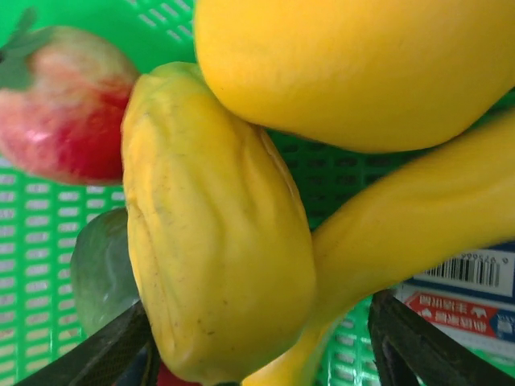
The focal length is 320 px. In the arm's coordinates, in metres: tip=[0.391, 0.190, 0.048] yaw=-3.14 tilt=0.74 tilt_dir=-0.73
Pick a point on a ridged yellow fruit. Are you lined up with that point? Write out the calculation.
Ridged yellow fruit: at (217, 233)
Where the gripper would land, going straight down: (267, 308)
Error right in the image ≈ 0.005 m, ignoring height (the point only appears left of the landing spot because of the viewpoint)
Error up in the image ≈ 0.025 m
Image right, in the arm's axes = (cos(yaw), sin(yaw)) = (cos(-3.14), sin(-3.14)) = (-1.000, -0.002)
Image up, in the arm's axes = (-sin(yaw), cos(yaw)) = (0.002, -1.000)
Move = error right × image right + error up × image up = 0.005 × (-1.000, -0.002) + 0.025 × (0.002, -1.000) = (-0.005, -0.025) m
Target = tip + move = (0.391, 0.190) + (-0.005, -0.025) = (0.386, 0.165) m
Length of the move = √((-0.005)² + (-0.025)²) = 0.025 m
Lined up (within 0.02 m)? 0.025 ≥ 0.02, so no
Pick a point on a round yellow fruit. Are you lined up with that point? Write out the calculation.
Round yellow fruit: at (354, 64)
Where the gripper would land, going straight down: (267, 308)
Error right in the image ≈ 0.032 m
Error up in the image ≈ 0.060 m
Image right, in the arm's axes = (cos(yaw), sin(yaw)) = (cos(-3.14), sin(-3.14)) = (-1.000, -0.002)
Image up, in the arm's axes = (-sin(yaw), cos(yaw)) = (0.002, -1.000)
Move = error right × image right + error up × image up = 0.032 × (-1.000, -0.002) + 0.060 × (0.002, -1.000) = (-0.032, -0.060) m
Target = tip + move = (0.391, 0.190) + (-0.032, -0.060) = (0.359, 0.130) m
Length of the move = √((-0.032)² + (-0.060)²) = 0.068 m
Lined up (within 0.02 m)? 0.068 ≥ 0.02, so no
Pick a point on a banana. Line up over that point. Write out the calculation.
Banana: at (419, 225)
Where the gripper would land, going straight down: (267, 308)
Error right in the image ≈ 0.040 m
Error up in the image ≈ 0.026 m
Image right, in the arm's axes = (cos(yaw), sin(yaw)) = (cos(-3.14), sin(-3.14)) = (-1.000, -0.002)
Image up, in the arm's axes = (-sin(yaw), cos(yaw)) = (0.002, -1.000)
Move = error right × image right + error up × image up = 0.040 × (-1.000, -0.002) + 0.026 × (0.002, -1.000) = (-0.040, -0.026) m
Target = tip + move = (0.391, 0.190) + (-0.040, -0.026) = (0.351, 0.164) m
Length of the move = √((-0.040)² + (-0.026)²) = 0.048 m
Lined up before moving (within 0.02 m)? 0.048 ≥ 0.02, so no
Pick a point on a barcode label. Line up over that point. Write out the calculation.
Barcode label: at (467, 290)
Where the gripper would land, going straight down: (267, 308)
Error right in the image ≈ 0.050 m
Error up in the image ≈ 0.004 m
Image right, in the arm's axes = (cos(yaw), sin(yaw)) = (cos(-3.14), sin(-3.14)) = (-1.000, -0.002)
Image up, in the arm's axes = (-sin(yaw), cos(yaw)) = (0.002, -1.000)
Move = error right × image right + error up × image up = 0.050 × (-1.000, -0.002) + 0.004 × (0.002, -1.000) = (-0.050, -0.004) m
Target = tip + move = (0.391, 0.190) + (-0.050, -0.004) = (0.341, 0.186) m
Length of the move = √((-0.050)² + (-0.004)²) = 0.050 m
Lined up before moving (within 0.02 m)? 0.050 ≥ 0.02, so no
